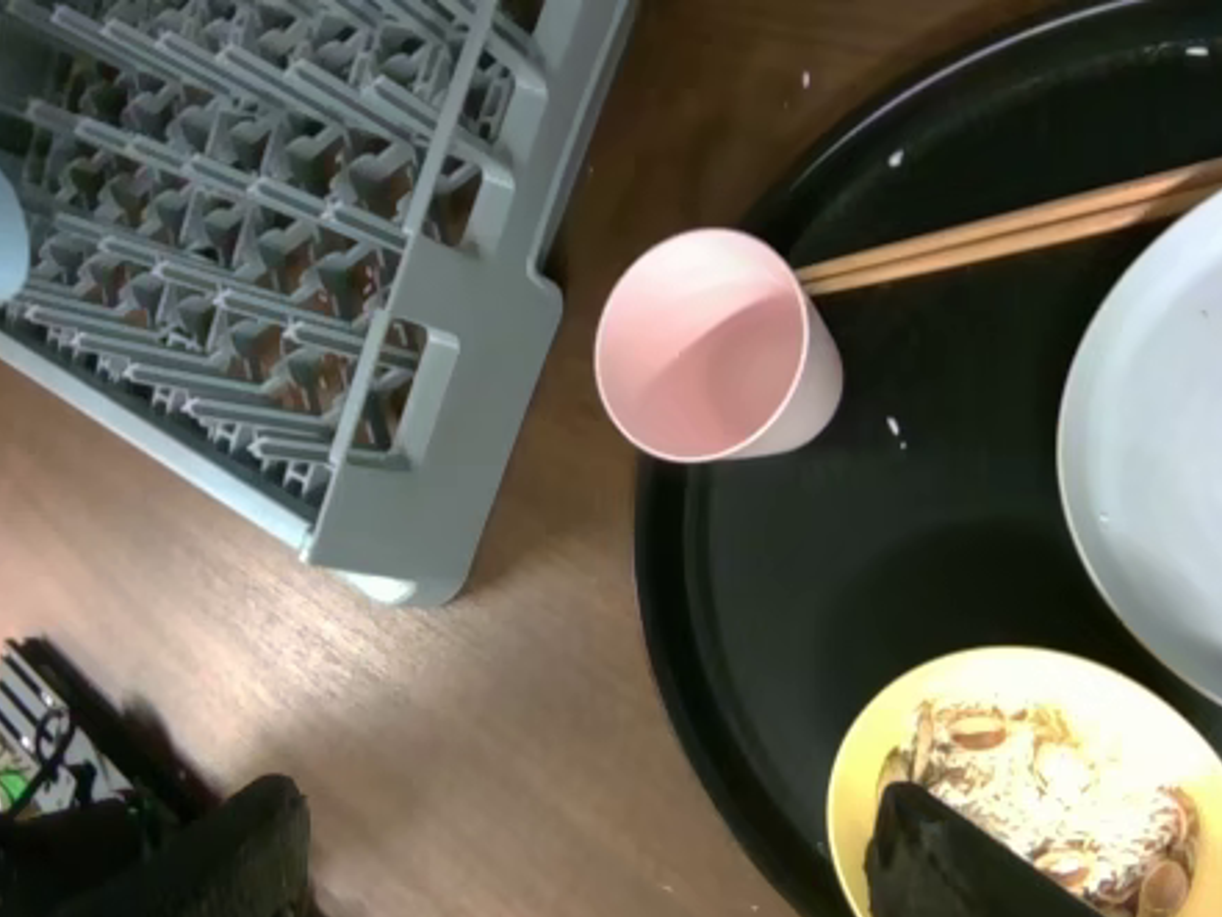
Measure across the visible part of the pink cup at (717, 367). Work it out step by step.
Physical size ≈ 7.6 cm
Opposite edges: (698, 232), (730, 457)
Size in the image = sqrt((730 - 698)^2 + (457 - 232)^2) = 227 px
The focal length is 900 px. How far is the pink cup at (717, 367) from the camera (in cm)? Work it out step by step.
Distance from the camera = focal length * physical size / size in the image = 900 * 7.6 / 227 = 30.1 cm
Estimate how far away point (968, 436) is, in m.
0.331
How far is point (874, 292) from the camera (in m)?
0.351
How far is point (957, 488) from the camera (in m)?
0.332
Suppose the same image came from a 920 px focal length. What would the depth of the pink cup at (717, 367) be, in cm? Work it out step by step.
Distance from the camera = focal length * physical size / size in the image = 920 * 7.6 / 227 = 30.8 cm
